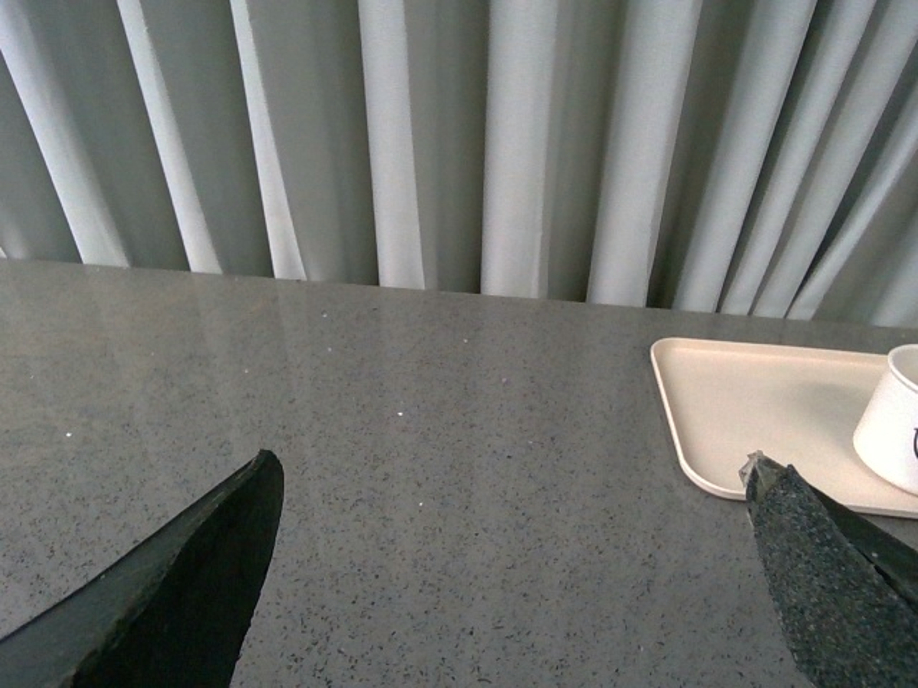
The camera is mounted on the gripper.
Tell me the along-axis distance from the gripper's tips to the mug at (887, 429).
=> 245 millimeters
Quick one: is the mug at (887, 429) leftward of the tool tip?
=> no
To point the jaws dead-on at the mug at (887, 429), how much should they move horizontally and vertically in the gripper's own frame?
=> right 298 millimeters; down 181 millimeters
